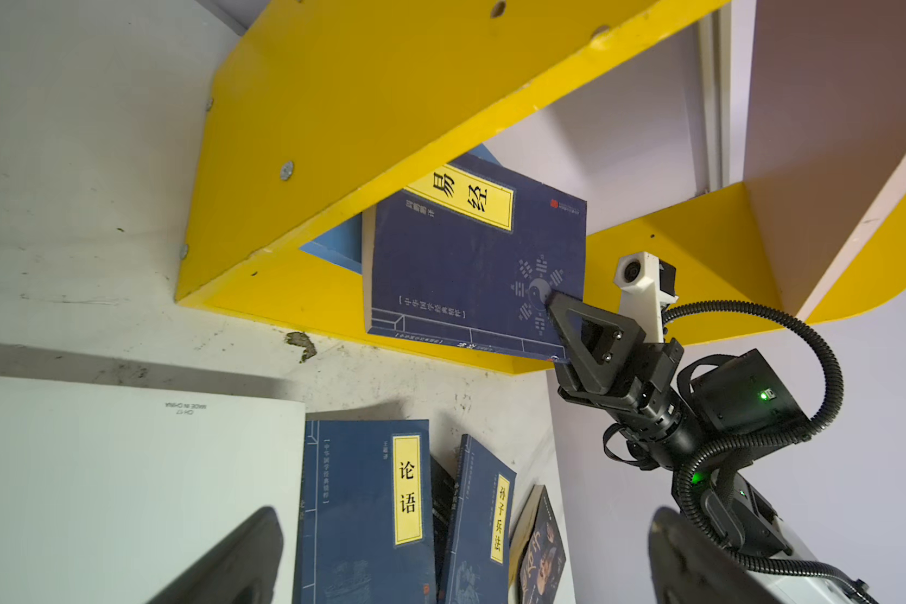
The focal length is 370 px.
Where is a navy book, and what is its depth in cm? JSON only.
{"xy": [473, 240], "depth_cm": 25.3}
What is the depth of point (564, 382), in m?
0.323
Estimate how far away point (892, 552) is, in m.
0.536
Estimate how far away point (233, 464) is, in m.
0.251
